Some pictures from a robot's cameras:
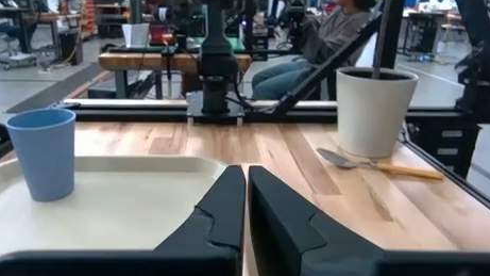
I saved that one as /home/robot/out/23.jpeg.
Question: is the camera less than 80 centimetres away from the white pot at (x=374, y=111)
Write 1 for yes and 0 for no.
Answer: 1

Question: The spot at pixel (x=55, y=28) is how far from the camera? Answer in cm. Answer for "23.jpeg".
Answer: 480.4 centimetres

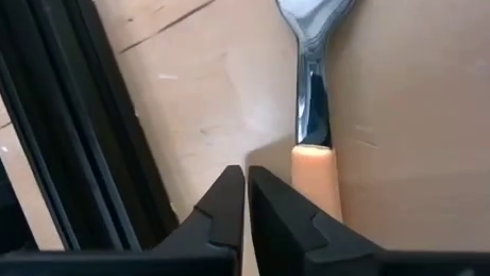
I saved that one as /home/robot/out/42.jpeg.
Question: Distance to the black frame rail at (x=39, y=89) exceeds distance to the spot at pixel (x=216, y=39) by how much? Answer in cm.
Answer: 5.2 centimetres

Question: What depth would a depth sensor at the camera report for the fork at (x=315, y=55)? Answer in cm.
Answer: 8.2 centimetres

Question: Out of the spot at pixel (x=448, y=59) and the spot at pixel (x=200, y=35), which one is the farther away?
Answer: the spot at pixel (x=200, y=35)

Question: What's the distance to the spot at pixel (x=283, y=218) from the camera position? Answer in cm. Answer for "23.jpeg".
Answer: 7.3 centimetres

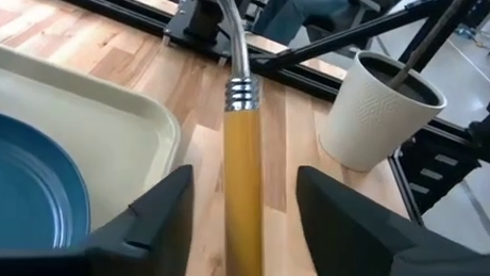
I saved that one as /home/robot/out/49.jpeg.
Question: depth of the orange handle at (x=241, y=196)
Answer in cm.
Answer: 9.8 centimetres

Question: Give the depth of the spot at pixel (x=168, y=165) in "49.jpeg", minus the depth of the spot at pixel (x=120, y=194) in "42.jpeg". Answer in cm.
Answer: 24.7 centimetres

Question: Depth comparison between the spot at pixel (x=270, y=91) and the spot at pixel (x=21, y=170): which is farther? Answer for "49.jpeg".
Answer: the spot at pixel (x=270, y=91)

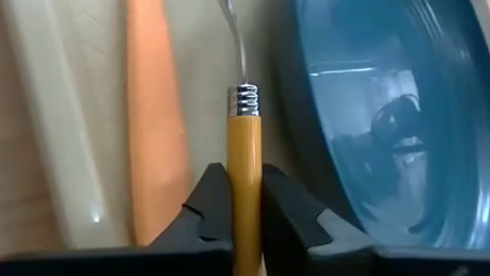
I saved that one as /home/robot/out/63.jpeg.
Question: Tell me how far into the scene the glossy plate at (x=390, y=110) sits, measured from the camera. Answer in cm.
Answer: 22.5 centimetres

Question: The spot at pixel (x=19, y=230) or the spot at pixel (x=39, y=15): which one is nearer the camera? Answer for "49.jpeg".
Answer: the spot at pixel (x=19, y=230)

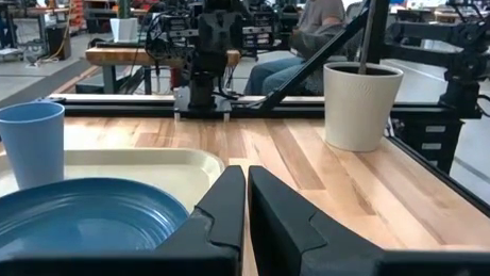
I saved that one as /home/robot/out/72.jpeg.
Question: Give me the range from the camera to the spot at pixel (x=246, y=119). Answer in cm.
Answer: 76.3 centimetres

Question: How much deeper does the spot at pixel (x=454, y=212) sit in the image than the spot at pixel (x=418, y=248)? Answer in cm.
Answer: 7.3 centimetres

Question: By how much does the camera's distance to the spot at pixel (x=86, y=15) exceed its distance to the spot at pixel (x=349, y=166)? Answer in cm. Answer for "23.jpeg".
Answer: 441.1 centimetres

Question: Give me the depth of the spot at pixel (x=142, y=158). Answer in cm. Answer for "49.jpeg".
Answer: 38.8 centimetres

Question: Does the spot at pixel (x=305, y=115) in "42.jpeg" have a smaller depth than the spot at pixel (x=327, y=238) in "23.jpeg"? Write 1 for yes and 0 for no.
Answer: 0

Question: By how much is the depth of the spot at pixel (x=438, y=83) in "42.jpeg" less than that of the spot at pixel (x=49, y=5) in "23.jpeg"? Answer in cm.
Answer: 488.2 centimetres

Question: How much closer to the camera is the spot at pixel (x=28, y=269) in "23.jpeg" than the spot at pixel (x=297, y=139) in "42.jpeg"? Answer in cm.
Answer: 5.6 centimetres

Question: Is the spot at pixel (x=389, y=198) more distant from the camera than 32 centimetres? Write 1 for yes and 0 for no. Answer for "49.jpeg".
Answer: 1

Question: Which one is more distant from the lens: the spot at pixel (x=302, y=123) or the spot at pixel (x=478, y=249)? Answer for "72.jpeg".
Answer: the spot at pixel (x=302, y=123)

